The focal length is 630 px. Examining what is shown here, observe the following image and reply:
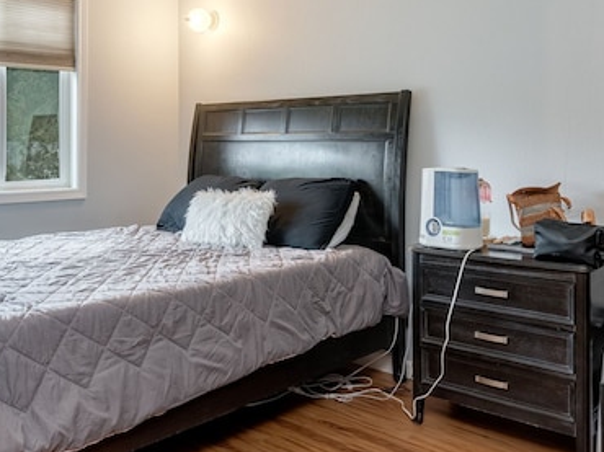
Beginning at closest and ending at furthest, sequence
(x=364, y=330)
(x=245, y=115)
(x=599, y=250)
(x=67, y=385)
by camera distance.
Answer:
(x=67, y=385), (x=599, y=250), (x=364, y=330), (x=245, y=115)

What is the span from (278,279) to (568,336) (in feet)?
3.72

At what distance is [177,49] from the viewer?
14.6 ft

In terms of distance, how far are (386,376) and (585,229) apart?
144 cm

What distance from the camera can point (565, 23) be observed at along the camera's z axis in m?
2.77

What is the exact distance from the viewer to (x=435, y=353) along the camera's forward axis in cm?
285

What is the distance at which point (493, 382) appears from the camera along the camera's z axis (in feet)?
8.83

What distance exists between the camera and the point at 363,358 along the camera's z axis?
3.43 meters

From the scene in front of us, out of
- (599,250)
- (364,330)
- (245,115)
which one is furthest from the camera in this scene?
(245,115)

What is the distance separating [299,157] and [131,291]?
1.68 metres

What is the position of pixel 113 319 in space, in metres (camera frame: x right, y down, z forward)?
(-0.63, 0.30, 2.09)

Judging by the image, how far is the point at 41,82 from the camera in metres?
3.88

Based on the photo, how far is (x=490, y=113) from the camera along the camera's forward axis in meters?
3.03

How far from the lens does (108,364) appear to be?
6.75 ft

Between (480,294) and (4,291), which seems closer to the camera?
(4,291)

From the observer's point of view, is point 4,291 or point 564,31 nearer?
point 4,291

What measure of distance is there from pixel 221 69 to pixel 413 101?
1522 mm

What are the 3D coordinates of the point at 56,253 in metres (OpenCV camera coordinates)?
(-1.17, 0.13, 2.96)

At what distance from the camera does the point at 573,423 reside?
2.50 meters

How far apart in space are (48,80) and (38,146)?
1.40ft

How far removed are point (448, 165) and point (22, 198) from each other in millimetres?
2493

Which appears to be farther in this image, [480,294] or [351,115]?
[351,115]

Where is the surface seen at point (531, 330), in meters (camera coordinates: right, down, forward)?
(0.89, 0.40, 2.57)
